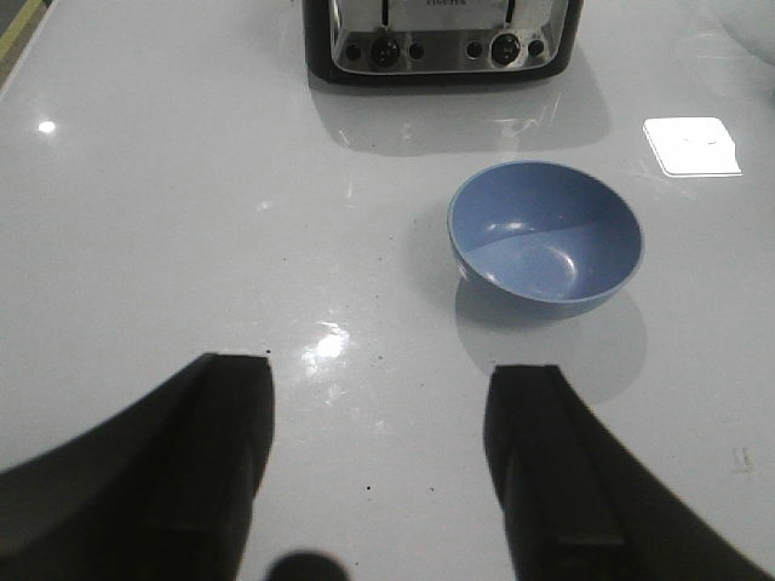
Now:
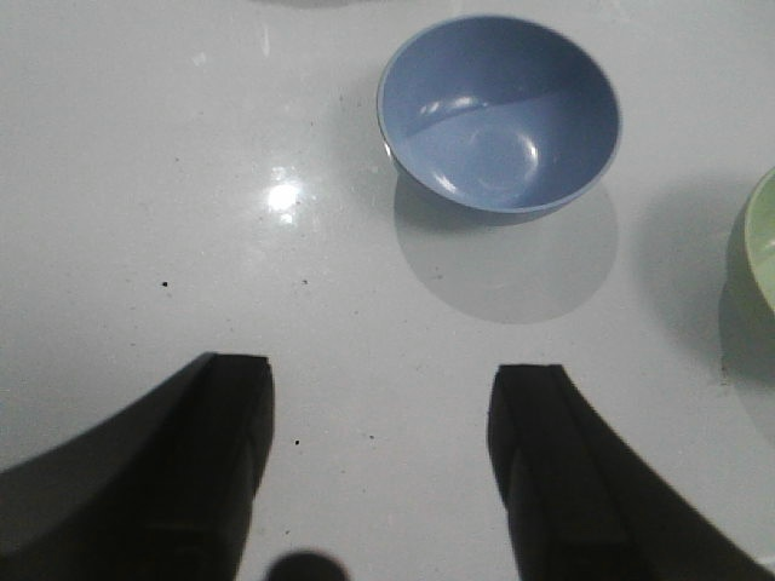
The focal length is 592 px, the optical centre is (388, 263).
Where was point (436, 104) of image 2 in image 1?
[493, 227]
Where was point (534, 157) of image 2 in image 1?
[574, 271]
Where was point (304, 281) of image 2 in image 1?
[379, 357]
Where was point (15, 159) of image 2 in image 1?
[161, 252]
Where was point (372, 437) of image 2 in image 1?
[432, 489]
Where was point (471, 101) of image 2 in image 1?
[522, 226]
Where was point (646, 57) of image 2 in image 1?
[666, 203]
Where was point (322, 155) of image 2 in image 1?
[399, 262]
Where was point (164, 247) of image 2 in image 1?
[269, 323]
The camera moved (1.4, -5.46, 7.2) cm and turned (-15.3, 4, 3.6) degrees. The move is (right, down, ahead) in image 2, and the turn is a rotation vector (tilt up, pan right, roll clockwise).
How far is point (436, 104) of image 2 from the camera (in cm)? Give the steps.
Same point in image 1: (493, 227)
Lens distortion: small
Without the rotation = (493, 227) rotated by (15.3, -4, -3.6) degrees = (448, 57)
Disparity in y = 57 − 104 = -47 px
Pixels from centre = 57 − 263 = -206 px
Depth = (focal length × move down − pixels from centre × move ahead) ÷ disparity = (592 × (-5.46) − (-206) × 7.2) ÷ (-47) = (-3232.32 − (-1483.2)) ÷ (-47) = -1749.12 ÷ (-47) = 37.2 cm
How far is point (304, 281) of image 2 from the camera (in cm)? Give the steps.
Same point in image 1: (379, 357)
Lens distortion: small
Without the rotation = (379, 357) rotated by (15.3, -4, -3.6) degrees = (338, 200)
Disparity in y = 200 − 281 = -81 px
Pixels from centre = 200 − 263 = -63 px
Depth = (focal length × move down − pixels from centre × move ahead) ÷ disparity = (592 × (-5.46) − (-63) × 7.2) ÷ (-81) = (-3232.32 − (-453.6)) ÷ (-81) = -2778.72 ÷ (-81) = 34.3 cm
